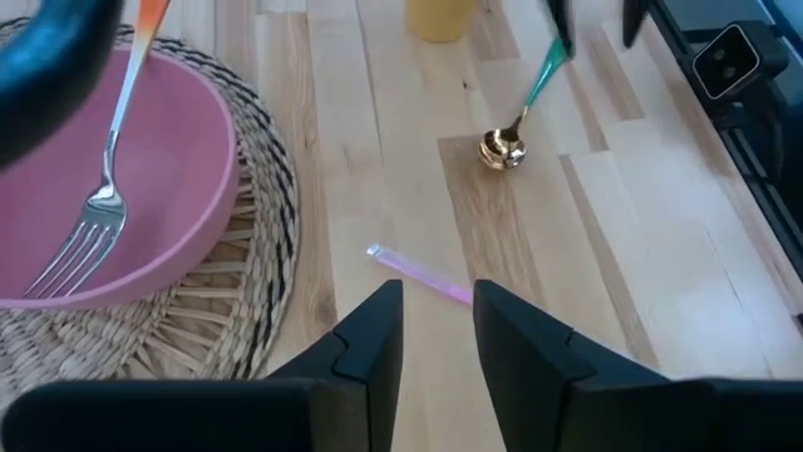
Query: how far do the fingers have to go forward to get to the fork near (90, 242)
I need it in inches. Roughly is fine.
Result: About 4 in.
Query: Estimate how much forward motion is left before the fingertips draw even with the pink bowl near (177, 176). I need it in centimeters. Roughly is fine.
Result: About 16 cm.
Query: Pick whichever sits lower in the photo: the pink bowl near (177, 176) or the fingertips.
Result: The fingertips.
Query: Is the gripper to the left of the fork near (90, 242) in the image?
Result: No.
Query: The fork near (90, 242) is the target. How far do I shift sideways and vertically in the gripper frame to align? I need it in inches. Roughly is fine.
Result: 7 in left and 1 in down.
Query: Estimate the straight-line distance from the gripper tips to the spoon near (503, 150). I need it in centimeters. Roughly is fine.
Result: About 21 cm.
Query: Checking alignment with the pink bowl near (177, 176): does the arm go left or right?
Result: Left.
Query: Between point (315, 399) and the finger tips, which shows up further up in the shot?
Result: The finger tips.
